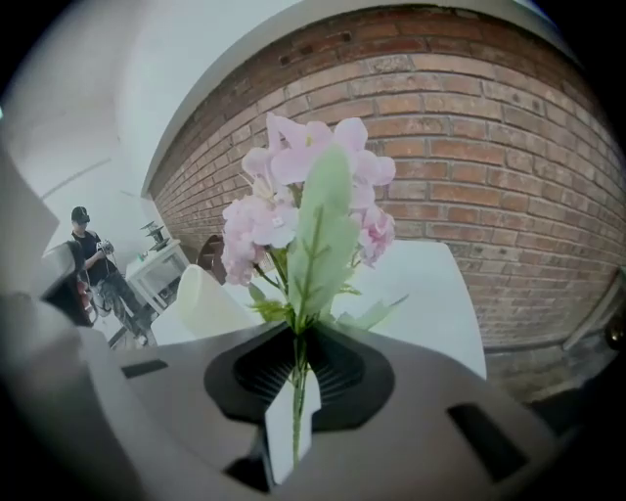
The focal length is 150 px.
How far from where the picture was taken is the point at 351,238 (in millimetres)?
78

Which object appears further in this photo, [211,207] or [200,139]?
[211,207]

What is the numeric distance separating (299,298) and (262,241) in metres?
0.042

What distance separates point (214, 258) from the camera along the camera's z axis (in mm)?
410

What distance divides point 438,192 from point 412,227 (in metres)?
0.129

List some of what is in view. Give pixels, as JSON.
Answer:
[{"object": "flowers", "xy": [304, 191]}, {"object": "vase", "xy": [202, 302]}, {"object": "thin green stem", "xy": [295, 377]}]

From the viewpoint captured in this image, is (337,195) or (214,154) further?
(214,154)

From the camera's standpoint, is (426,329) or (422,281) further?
(422,281)

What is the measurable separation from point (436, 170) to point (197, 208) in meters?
1.262

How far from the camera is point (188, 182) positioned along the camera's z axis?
76.2 centimetres

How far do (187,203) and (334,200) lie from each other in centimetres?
128.3

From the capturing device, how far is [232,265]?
9.9cm

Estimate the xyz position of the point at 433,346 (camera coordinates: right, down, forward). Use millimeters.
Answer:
(206, 161, 173)

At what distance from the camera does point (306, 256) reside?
8.0 centimetres

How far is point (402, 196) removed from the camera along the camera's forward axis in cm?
36.5

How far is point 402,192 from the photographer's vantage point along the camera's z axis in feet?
1.179

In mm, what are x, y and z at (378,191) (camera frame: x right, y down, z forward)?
(202, -169, 390)

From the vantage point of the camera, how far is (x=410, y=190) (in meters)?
0.346
